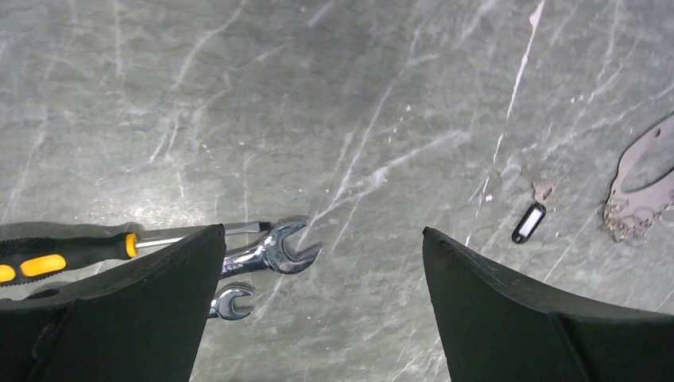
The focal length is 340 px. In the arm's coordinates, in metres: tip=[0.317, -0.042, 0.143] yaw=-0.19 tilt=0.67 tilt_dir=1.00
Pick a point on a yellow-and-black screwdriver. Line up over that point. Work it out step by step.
Yellow-and-black screwdriver: pixel (36, 258)
Spot straight below the gripper: (280, 171)
Error right in the picture ≈ -0.164 m
Error up in the picture ≈ -0.046 m
Picture right, in the arm's axes = (cos(yaw), sin(yaw)) = (cos(-0.19), sin(-0.19)) = (0.982, -0.189)
Picture up, in the arm's axes = (-sin(yaw), cos(yaw)) = (0.189, 0.982)
Move = error right * picture right + error up * picture up = -0.164 * (0.982, -0.189) + (-0.046) * (0.189, 0.982) = (-0.170, -0.014) m
New position = tip + move = (0.317, -0.042) + (-0.170, -0.014) = (0.147, -0.056) m
Distance to move = sqrt((-0.170)^2 + (-0.014)^2) = 0.171 m
Lined up before the move (within 0.02 m)? 0.171 >= 0.02, so no
